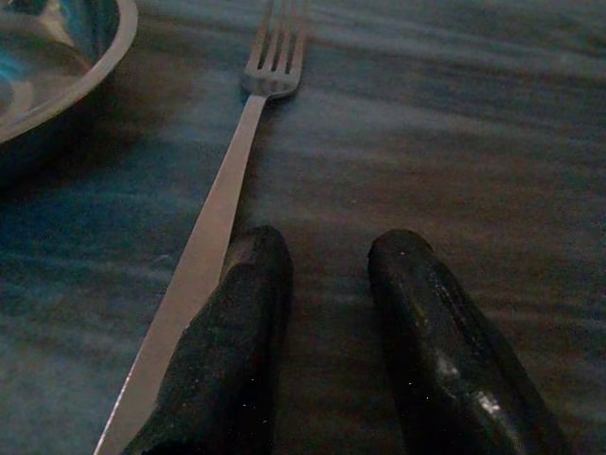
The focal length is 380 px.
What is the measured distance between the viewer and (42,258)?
0.319 feet

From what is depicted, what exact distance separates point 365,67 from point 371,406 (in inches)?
5.29

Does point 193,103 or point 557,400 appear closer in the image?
point 557,400

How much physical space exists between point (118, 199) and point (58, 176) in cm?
2.0

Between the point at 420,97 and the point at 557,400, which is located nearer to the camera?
the point at 557,400

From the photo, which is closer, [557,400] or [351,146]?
[557,400]

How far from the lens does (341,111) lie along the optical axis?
0.145 m

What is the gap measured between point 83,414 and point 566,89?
21.6 centimetres

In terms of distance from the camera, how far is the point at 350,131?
5.47 inches

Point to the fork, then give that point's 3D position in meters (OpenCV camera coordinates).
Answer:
(232,190), at (-0.021, -0.010, 0.113)

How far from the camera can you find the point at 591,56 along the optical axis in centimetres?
19.4

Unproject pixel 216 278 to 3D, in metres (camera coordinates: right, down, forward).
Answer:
(-0.022, 0.014, 0.098)

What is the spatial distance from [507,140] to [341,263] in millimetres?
90

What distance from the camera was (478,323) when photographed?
2.51 inches

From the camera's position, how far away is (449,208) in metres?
0.124

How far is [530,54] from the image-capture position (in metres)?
0.188

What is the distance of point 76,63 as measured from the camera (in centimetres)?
13.7

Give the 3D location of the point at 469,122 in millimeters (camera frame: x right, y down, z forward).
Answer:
(66, -40, 151)
